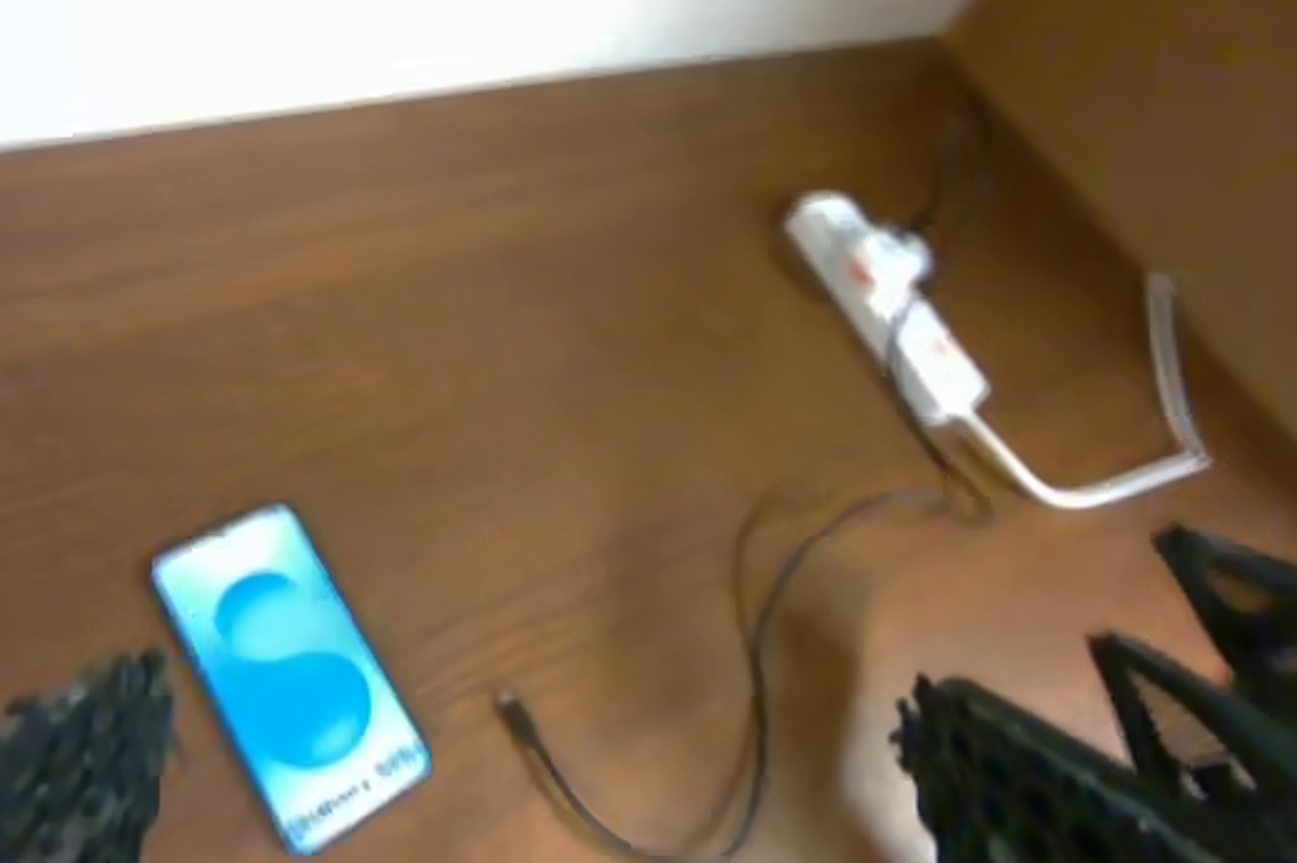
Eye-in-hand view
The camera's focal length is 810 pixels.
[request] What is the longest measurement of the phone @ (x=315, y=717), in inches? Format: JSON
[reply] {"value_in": 6.3}
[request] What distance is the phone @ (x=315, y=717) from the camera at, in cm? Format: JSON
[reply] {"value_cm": 38.9}
